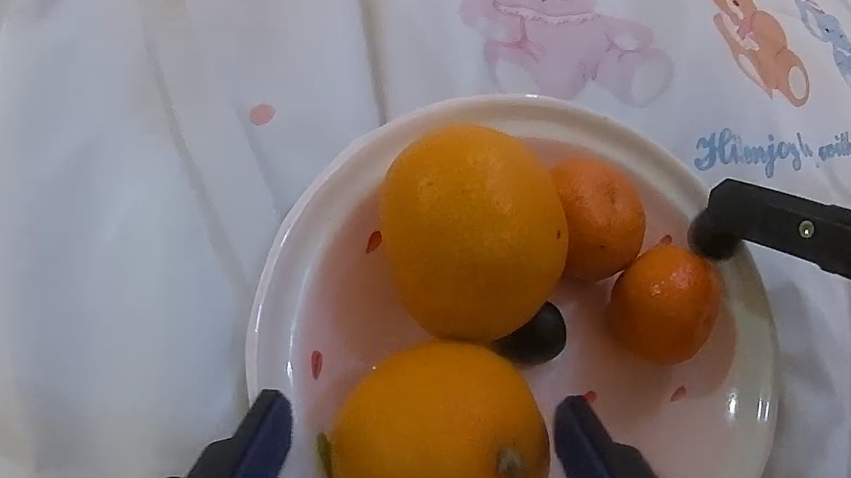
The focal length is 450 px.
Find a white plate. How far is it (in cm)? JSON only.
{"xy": [327, 312], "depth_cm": 14.2}
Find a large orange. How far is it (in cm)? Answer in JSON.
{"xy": [473, 216], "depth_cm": 10.9}
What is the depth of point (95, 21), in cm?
14.9
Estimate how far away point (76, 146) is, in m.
0.137
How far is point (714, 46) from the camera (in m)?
0.200
